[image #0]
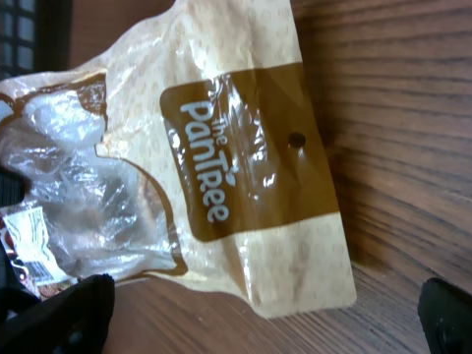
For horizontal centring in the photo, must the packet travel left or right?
right
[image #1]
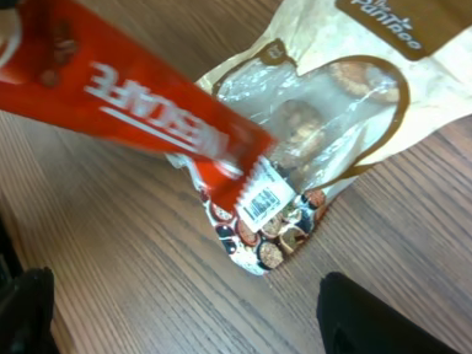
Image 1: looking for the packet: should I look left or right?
right
